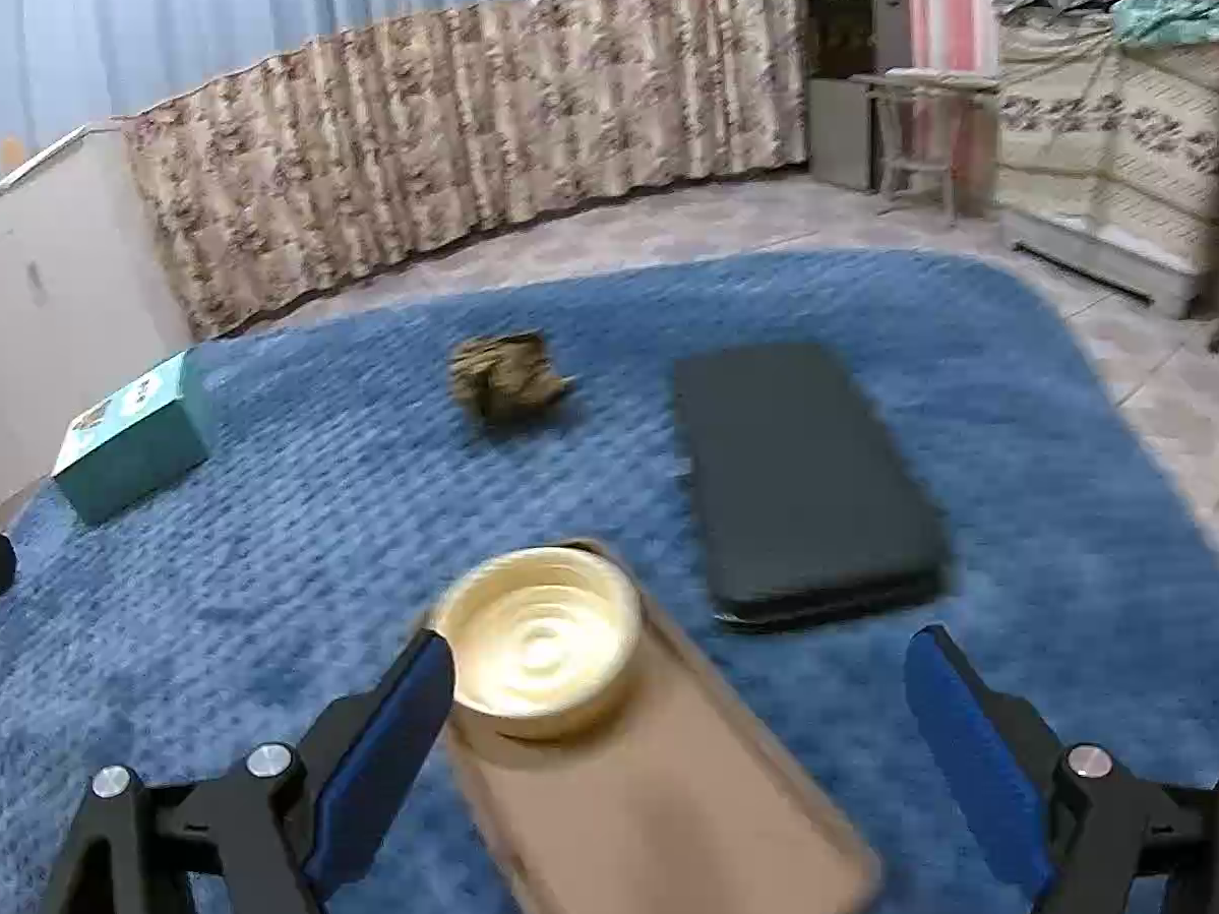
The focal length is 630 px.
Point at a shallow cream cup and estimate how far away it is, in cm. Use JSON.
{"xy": [543, 640], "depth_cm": 17.7}
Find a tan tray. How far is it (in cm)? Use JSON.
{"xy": [675, 868], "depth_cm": 12.8}
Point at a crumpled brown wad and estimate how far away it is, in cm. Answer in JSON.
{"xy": [507, 383], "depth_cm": 26.1}
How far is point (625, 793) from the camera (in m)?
0.146
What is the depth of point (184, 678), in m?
0.176
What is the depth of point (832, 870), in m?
0.121
